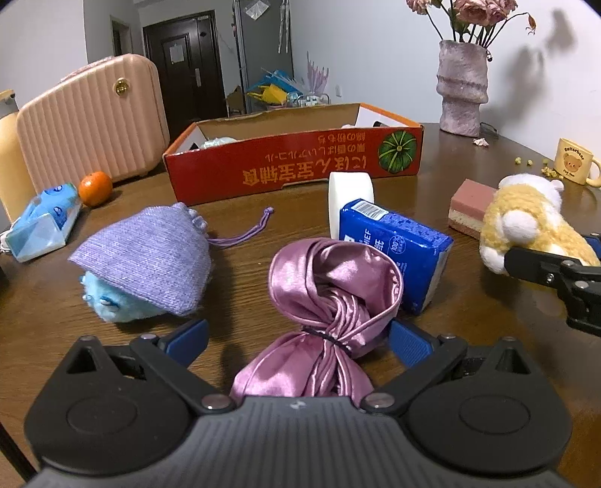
Operator: Which sits further from the lens, the shiny pink satin pouch @ (x=330, y=300) or the spot at (x=176, y=217)?
Robot: the spot at (x=176, y=217)
Operator: Can you measure the shiny pink satin pouch @ (x=330, y=300) to the desk @ (x=468, y=300)?
Robot: roughly 12.2 centimeters
Operator: How far into the scene is the desk @ (x=468, y=300), counting from the camera?
Robot: roughly 17.9 centimeters
Operator: depth of the spot at (x=59, y=278)
Robot: roughly 23.3 centimeters
